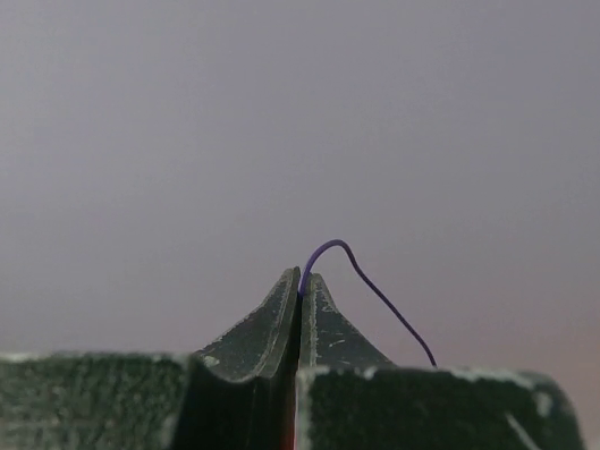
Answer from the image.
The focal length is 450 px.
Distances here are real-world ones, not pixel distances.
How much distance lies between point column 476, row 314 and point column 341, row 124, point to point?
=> 12.7in
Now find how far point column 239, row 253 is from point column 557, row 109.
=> 17.4in
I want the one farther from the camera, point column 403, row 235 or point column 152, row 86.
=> point column 403, row 235
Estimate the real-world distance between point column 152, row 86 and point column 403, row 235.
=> 13.7in
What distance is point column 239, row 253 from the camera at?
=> 22.3in
